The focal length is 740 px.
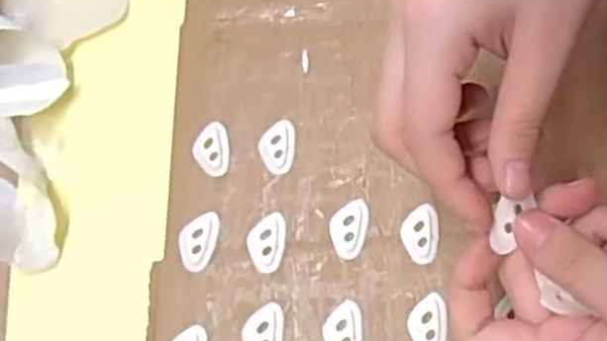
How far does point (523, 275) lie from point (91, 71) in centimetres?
23.7

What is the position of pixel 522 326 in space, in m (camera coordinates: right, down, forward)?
(0.075, 0.054, 0.254)

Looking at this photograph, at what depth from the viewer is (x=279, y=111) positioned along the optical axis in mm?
366

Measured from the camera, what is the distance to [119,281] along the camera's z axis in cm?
36.1

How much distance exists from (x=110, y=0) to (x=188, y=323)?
0.17 meters

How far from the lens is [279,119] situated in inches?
14.39

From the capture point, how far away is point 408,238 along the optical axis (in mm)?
338

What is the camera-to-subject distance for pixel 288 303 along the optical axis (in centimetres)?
34.1

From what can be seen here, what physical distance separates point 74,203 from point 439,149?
0.629 feet

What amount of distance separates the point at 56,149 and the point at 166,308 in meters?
0.10

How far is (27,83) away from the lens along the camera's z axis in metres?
0.38

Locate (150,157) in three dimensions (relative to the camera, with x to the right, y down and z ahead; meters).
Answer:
(-0.068, -0.007, 0.374)

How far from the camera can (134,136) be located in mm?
379

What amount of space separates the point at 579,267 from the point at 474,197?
4.3 cm

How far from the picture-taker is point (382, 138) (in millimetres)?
273

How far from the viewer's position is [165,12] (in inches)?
15.62

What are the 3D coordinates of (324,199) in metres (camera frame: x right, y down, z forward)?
(0.011, 0.013, 0.351)
